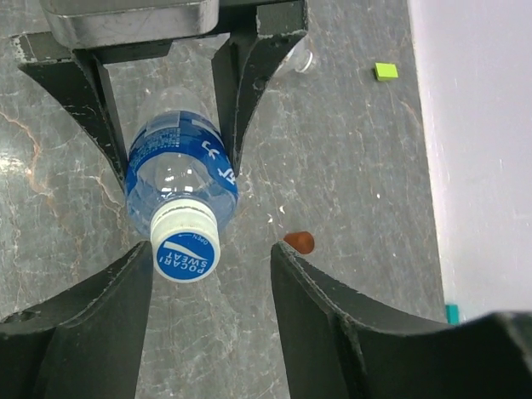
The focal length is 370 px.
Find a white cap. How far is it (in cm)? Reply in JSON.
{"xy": [185, 227], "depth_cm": 15.1}
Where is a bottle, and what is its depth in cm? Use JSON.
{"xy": [182, 193], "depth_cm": 17.9}
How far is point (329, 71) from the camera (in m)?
0.585
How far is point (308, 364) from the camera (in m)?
0.090
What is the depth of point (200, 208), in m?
0.166
